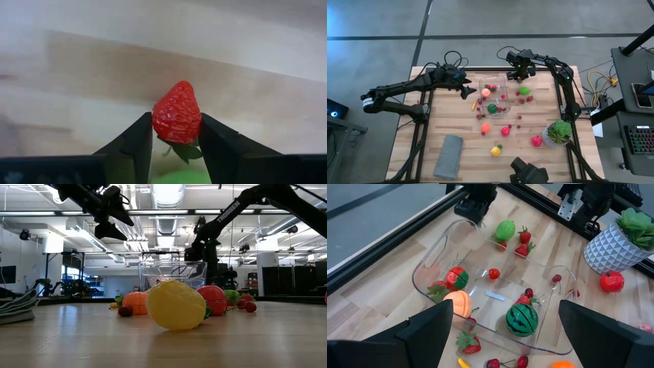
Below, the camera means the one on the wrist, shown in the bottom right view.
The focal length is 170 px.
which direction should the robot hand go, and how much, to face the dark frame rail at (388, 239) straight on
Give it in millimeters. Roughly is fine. Left 228 mm, up 13 mm.
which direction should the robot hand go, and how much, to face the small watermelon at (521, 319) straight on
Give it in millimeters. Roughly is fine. Right 41 mm, down 111 mm.
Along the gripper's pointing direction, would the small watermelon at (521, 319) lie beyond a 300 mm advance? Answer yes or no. No.
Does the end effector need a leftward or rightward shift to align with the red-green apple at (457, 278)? Left.
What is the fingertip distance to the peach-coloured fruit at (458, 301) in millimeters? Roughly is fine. Approximately 187 mm.
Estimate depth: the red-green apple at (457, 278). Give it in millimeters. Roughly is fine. Approximately 310 mm.
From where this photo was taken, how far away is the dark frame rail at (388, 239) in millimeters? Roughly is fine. Approximately 345 mm.
